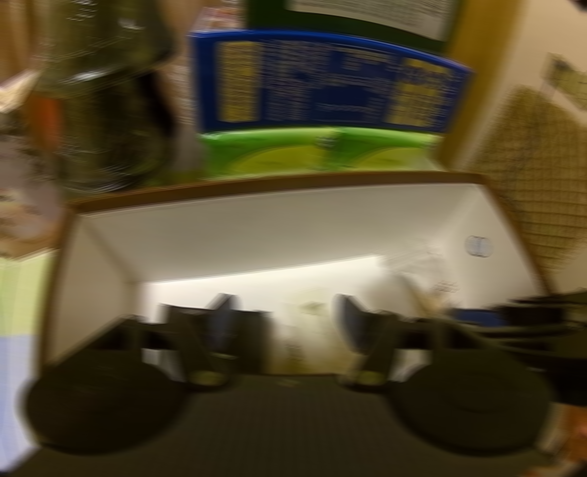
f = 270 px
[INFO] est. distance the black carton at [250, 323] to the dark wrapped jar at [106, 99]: 20cm
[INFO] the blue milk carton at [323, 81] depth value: 21cm
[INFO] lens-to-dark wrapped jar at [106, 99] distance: 16cm
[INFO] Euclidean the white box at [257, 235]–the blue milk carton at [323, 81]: 14cm
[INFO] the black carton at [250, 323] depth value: 18cm
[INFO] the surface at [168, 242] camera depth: 19cm
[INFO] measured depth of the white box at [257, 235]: 21cm
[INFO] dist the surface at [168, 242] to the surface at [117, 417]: 17cm
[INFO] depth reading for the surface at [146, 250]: 19cm
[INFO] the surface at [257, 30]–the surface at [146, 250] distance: 19cm
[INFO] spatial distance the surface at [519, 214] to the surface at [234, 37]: 80cm
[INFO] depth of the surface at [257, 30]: 16cm
